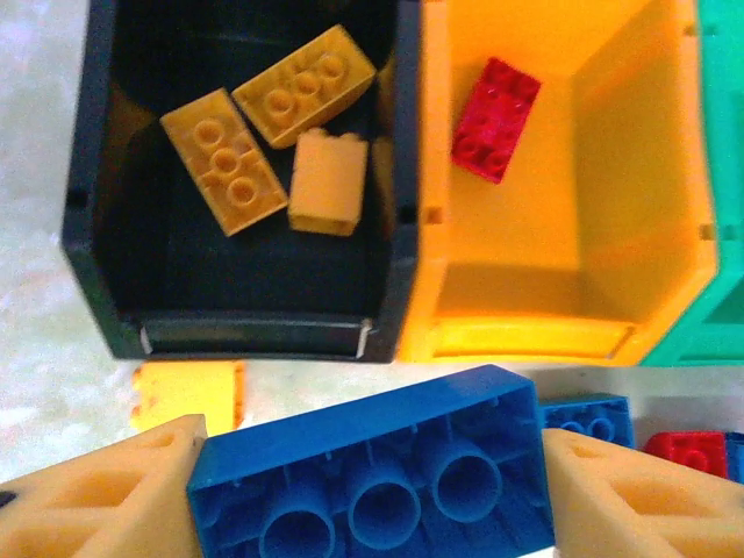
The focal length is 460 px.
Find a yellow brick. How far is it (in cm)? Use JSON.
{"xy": [228, 167], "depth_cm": 21.5}
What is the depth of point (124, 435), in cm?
21.6
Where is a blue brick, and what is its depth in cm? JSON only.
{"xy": [427, 470], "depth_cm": 8.3}
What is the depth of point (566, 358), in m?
0.214
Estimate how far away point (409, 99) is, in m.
0.171
